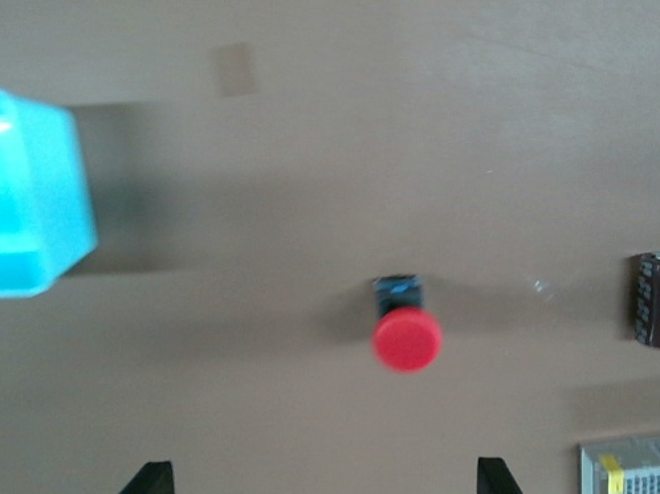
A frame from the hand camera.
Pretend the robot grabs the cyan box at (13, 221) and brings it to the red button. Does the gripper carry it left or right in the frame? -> right
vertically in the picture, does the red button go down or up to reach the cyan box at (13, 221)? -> up
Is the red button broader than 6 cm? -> No
